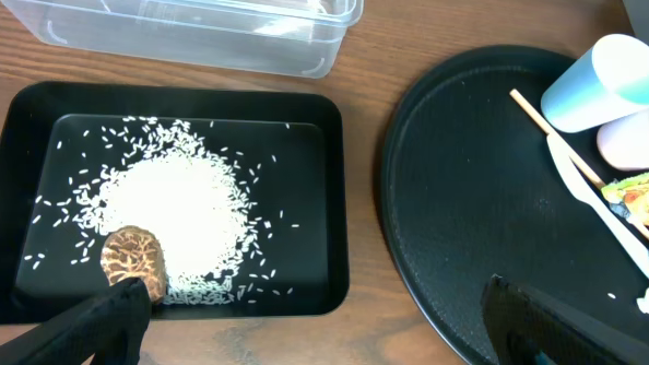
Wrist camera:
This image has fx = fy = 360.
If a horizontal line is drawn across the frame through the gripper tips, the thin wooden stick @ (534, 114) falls above it.
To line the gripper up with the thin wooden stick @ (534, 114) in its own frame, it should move 23.8 cm to the right and 4.4 cm down.
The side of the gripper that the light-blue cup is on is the right.
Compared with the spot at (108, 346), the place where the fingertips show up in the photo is higher.
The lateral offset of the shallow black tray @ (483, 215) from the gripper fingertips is 16.1 cm to the right.
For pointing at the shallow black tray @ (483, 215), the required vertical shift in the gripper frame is down.
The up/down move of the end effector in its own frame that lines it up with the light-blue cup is 0.4 cm up.
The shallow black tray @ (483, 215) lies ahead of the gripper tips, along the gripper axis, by 21.8 cm.
